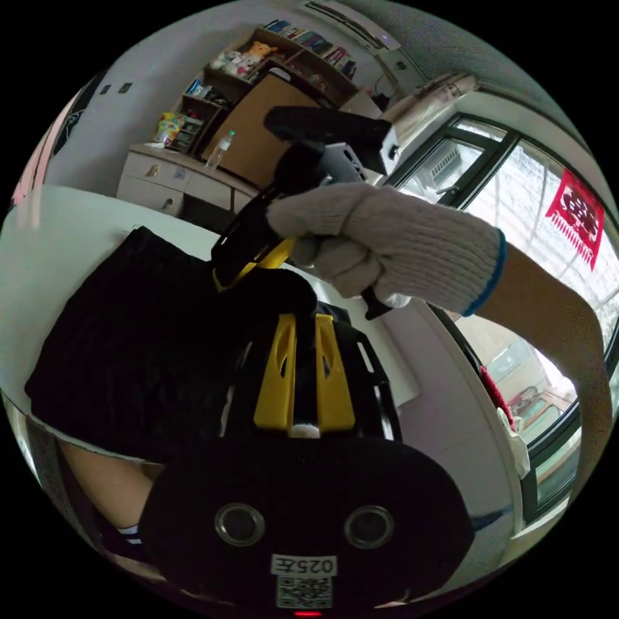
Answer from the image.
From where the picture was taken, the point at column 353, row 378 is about 77 millimeters away.
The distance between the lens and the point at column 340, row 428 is 59 millimeters.
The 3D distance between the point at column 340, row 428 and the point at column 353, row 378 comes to 24 millimeters.
